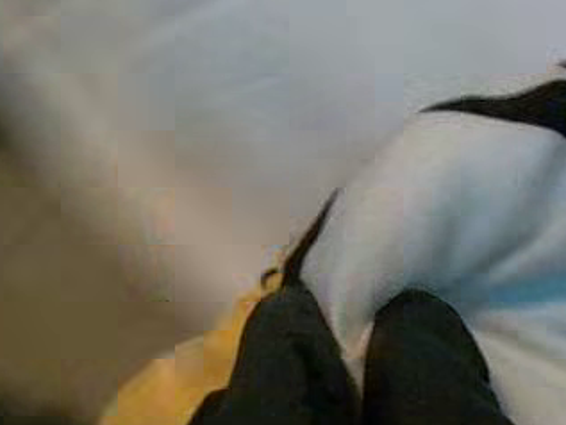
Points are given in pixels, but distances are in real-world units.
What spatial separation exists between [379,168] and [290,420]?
4.4 centimetres

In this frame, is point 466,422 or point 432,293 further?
point 432,293

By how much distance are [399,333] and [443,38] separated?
65 millimetres

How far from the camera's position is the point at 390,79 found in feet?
0.428

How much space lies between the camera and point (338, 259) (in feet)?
0.300

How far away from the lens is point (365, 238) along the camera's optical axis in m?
0.090

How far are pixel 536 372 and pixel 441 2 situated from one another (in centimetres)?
7.1

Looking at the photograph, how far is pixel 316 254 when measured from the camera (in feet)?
0.319

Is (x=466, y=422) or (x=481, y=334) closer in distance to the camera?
(x=466, y=422)

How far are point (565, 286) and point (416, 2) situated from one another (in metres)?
0.067

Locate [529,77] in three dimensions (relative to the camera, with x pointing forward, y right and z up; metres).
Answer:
(0.104, 0.035, 0.019)

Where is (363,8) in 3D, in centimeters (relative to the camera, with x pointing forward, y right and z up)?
(15.0, 1.6, 4.1)

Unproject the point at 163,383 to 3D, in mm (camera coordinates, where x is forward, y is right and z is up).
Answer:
(100, -17, -24)

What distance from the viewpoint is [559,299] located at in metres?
0.096

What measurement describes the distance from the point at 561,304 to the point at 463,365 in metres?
0.029

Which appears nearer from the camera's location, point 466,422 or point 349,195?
point 466,422

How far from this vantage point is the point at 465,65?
0.117 metres

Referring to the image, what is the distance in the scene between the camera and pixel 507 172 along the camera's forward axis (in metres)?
0.091

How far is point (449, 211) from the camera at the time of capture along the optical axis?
0.089 meters

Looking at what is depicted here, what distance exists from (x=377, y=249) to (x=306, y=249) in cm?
1.6

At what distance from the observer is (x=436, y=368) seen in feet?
0.239
